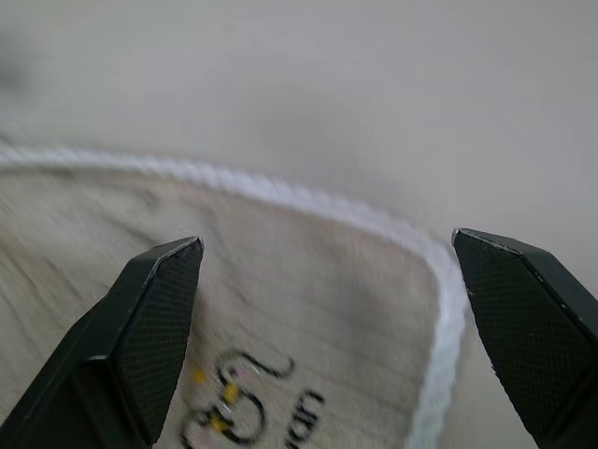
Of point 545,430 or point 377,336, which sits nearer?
point 545,430

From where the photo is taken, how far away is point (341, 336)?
0.15m

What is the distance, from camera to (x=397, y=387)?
14.4 cm

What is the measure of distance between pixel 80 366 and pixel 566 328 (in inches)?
3.10

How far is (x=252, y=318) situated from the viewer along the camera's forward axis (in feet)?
0.53

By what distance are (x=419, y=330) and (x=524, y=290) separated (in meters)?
0.09

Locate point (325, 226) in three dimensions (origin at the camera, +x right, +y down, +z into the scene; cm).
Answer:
(1.6, 0.1, 18.4)

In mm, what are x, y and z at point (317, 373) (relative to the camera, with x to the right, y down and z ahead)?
(9, 60, 148)

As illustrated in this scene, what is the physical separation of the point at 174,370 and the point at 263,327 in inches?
3.12

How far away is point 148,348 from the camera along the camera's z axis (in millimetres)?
67

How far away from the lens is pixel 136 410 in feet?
0.21

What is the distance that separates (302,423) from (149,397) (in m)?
0.09

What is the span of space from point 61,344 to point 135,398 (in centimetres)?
1.5

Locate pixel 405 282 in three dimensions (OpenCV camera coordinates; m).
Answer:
(0.050, 0.026, 0.166)

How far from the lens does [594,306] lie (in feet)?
0.20

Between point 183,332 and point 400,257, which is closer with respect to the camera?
point 183,332

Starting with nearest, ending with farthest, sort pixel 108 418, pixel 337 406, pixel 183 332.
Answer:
pixel 108 418
pixel 183 332
pixel 337 406

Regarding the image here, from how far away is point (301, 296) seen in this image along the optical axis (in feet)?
0.54

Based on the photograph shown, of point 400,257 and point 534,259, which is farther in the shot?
point 400,257

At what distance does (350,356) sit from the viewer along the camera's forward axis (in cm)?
15.1

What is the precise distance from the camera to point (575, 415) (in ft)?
0.20

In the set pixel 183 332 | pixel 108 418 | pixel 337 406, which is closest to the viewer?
pixel 108 418
